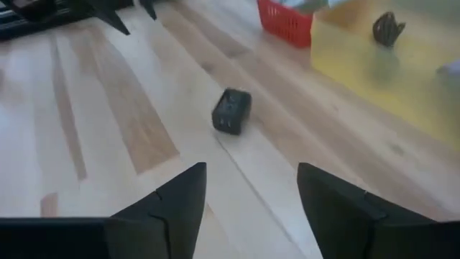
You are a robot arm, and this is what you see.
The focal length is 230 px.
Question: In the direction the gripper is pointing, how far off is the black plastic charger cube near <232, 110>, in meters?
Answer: 0.134 meters

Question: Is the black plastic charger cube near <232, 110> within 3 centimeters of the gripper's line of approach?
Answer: yes

